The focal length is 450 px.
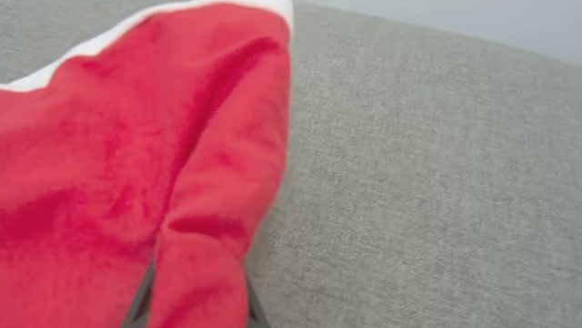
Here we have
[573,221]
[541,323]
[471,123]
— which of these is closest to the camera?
[541,323]

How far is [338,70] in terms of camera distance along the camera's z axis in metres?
0.235

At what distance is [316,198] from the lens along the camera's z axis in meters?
0.168

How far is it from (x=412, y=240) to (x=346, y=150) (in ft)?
0.156

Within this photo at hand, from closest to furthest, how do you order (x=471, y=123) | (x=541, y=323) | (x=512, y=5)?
(x=541, y=323) < (x=471, y=123) < (x=512, y=5)

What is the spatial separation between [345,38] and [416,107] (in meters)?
0.068

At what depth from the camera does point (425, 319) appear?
13.9 centimetres

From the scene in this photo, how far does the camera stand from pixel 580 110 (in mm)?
243

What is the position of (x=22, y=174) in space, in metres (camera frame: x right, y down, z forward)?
(-0.073, 0.002, 0.112)

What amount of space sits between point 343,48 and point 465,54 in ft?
0.224

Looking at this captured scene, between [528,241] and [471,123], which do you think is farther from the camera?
[471,123]

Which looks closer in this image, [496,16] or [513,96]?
[513,96]

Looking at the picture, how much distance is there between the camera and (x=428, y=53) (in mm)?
265

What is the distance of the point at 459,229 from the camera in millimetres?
167

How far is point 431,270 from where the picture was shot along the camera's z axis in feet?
0.500

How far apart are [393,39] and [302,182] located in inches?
5.23

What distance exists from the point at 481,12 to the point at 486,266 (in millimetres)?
353

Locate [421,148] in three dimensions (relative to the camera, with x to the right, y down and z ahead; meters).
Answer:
(0.052, -0.006, 0.198)

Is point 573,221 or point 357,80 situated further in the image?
point 357,80

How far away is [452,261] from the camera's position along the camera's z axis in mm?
156

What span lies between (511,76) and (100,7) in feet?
0.741

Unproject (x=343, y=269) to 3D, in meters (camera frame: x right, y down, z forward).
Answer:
(0.017, 0.034, 0.147)

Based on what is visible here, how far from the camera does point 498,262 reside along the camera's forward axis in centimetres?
15.9
